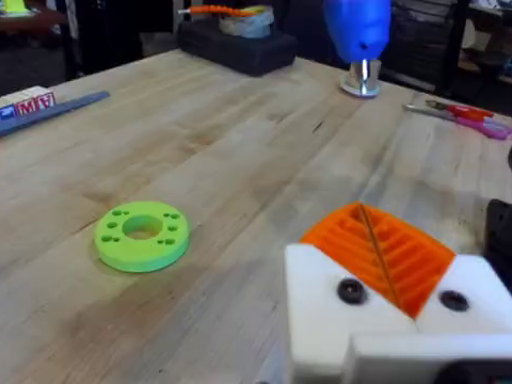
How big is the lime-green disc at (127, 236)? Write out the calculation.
Physical size ≈ 8.6 cm
Endpoints: (94, 236), (188, 236)
Size in pixels = 188 − 94 = 94 px
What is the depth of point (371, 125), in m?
0.701
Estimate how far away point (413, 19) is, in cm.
160.2
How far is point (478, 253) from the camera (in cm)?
44.9
